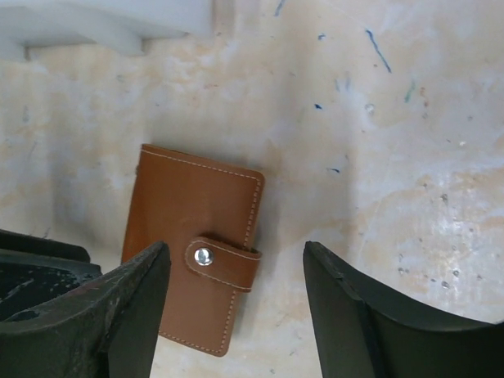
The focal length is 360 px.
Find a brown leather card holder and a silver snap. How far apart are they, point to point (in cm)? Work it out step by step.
Brown leather card holder: at (197, 194), depth ≈ 18.9 cm
Silver snap: at (202, 254), depth ≈ 18.3 cm
Offset in the image plane ≈ 3.1 cm
Depth offset = 18.9 − 18.3 = 0.6 cm
Total distance = √(offset in the image plane² + depth offset²) = √(3.1² + 0.6²) = 3.2 cm
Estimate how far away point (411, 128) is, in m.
0.17
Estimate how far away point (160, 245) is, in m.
0.14
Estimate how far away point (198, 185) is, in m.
0.19
